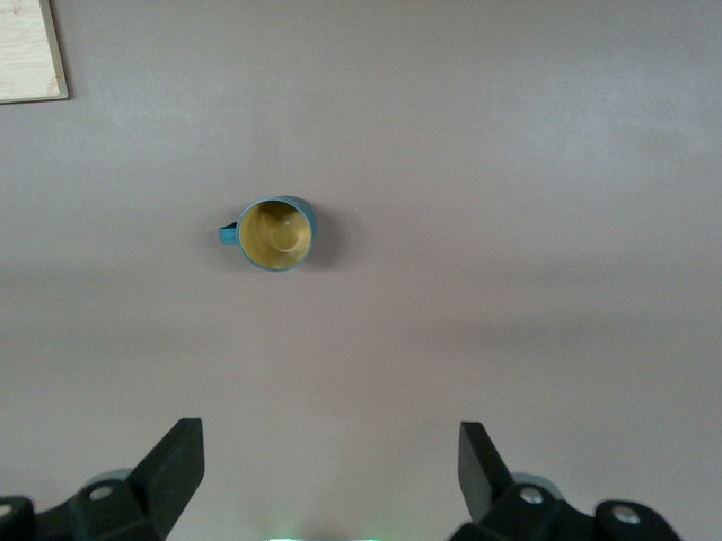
Looking at this photo, would you say point (392, 54) is nearer to the camera than point (382, 354)?
Yep

Looking at this photo, what's the depth of point (87, 120) in centimeters? Roughly is fine.
~53 cm

What's the range from the camera to the cup at (273, 234) in centimeters? Roughly is fine.
~57 cm

How far does the camera sit from point (493, 32) in centimeters? Roughly is fine.
~51 cm

